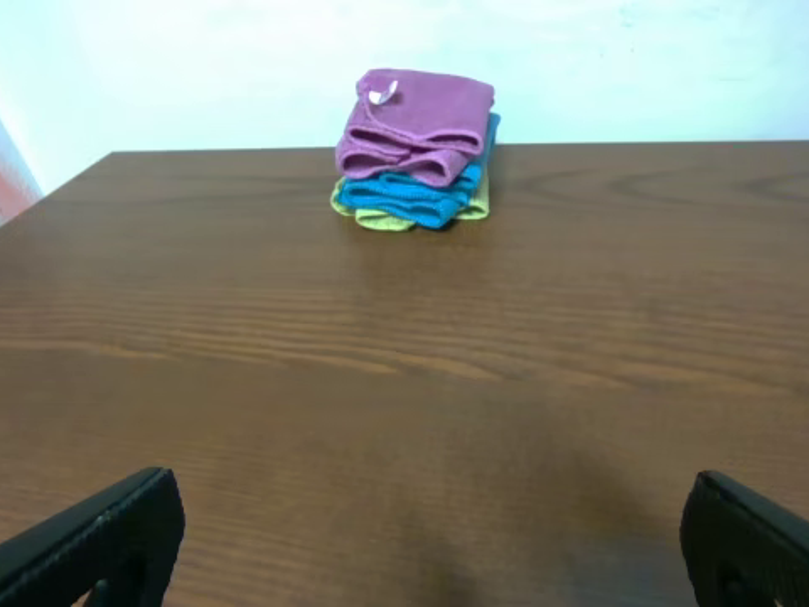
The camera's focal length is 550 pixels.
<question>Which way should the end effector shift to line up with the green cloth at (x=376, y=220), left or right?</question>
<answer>Left.</answer>
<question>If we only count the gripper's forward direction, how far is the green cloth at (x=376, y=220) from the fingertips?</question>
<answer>379 mm.</answer>
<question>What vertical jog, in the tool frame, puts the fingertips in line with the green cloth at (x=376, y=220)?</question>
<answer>Down 68 mm.</answer>
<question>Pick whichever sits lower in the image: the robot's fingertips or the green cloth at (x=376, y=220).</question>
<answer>The robot's fingertips.</answer>
